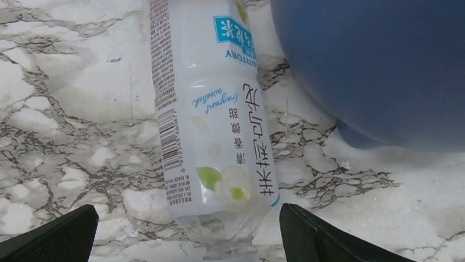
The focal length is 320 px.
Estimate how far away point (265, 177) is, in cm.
16.4
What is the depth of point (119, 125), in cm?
22.4
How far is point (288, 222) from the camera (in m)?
0.139
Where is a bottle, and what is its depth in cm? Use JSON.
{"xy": [216, 150], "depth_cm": 15.7}
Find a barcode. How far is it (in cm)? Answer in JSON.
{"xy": [168, 120], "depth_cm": 17.0}
